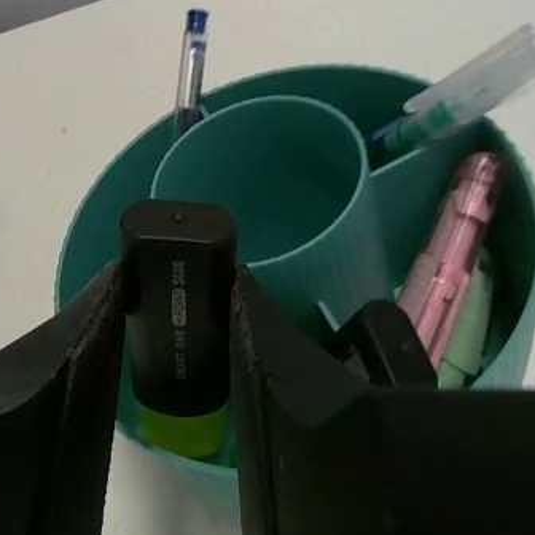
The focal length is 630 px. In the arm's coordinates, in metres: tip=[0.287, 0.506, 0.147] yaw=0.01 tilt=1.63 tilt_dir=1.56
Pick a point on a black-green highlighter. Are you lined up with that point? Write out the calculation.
Black-green highlighter: at (177, 241)
Spot straight below the gripper: (177, 279)
Gap right in the picture ≈ 0.007 m
Gap up in the picture ≈ -0.007 m (measured in the arm's xy plane; from this camera angle, the point appears above the landing spot)
Picture right, in the arm's axes = (cos(yaw), sin(yaw)) = (cos(0.01), sin(0.01)) = (1.000, 0.010)
Picture up, in the arm's axes = (-sin(yaw), cos(yaw)) = (-0.010, 1.000)
Move = gap right × picture right + gap up × picture up = 0.007 × (1.000, 0.010) + (-0.007) × (-0.010, 1.000) = (0.007, -0.007) m
Goal = tip + move = (0.287, 0.506) + (0.007, -0.007) = (0.294, 0.499) m
Length of the move = √(0.007² + (-0.007)²) = 0.010 m
Lined up (within 0.02 m)? 0.010 < 0.02, so yes
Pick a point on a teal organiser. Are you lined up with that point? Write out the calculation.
Teal organiser: at (403, 193)
Spot straight below the gripper: (177, 279)
Gap right in the picture ≈ 0.061 m
Gap up in the picture ≈ 0.052 m
Picture right, in the arm's axes = (cos(yaw), sin(yaw)) = (cos(0.01), sin(0.01)) = (1.000, 0.010)
Picture up, in the arm's axes = (-sin(yaw), cos(yaw)) = (-0.010, 1.000)
Move = gap right × picture right + gap up × picture up = 0.061 × (1.000, 0.010) + 0.052 × (-0.010, 1.000) = (0.060, 0.053) m
Goal = tip + move = (0.287, 0.506) + (0.060, 0.053) = (0.347, 0.559) m
Length of the move = √(0.060² + 0.053²) = 0.080 m
Lined up (within 0.02 m)? 0.080 ≥ 0.02, so no
